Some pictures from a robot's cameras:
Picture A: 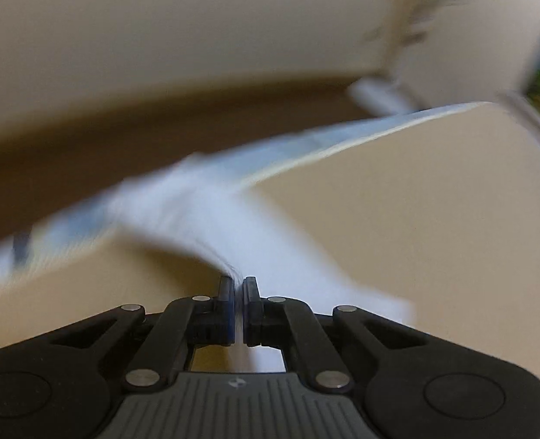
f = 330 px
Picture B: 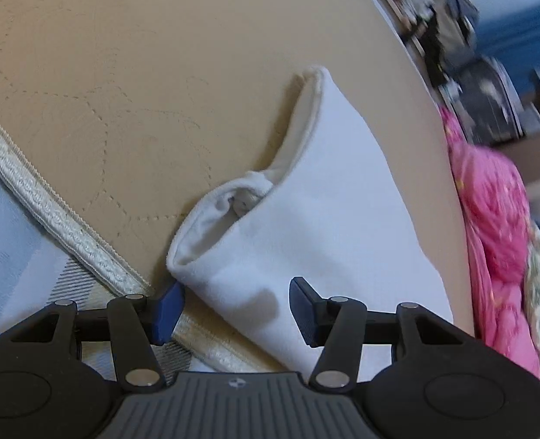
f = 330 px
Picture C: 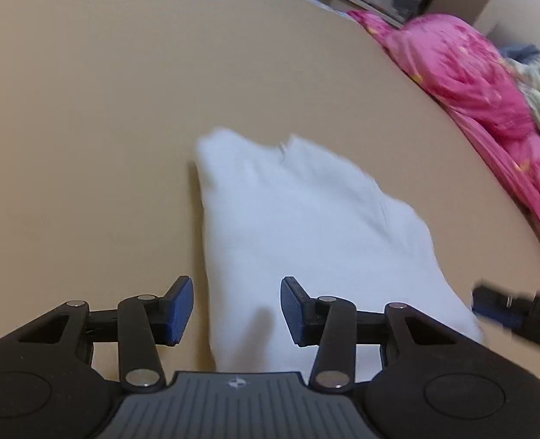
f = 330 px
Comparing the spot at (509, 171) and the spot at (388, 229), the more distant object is the spot at (509, 171).
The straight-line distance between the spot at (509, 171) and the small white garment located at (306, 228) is 933 mm.
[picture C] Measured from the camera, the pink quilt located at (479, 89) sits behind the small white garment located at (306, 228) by 614 mm.
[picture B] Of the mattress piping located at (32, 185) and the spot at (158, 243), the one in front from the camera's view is the mattress piping located at (32, 185).
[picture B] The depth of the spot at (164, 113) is 176 mm.
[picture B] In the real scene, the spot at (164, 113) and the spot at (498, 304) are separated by 1318 mm, point to point.
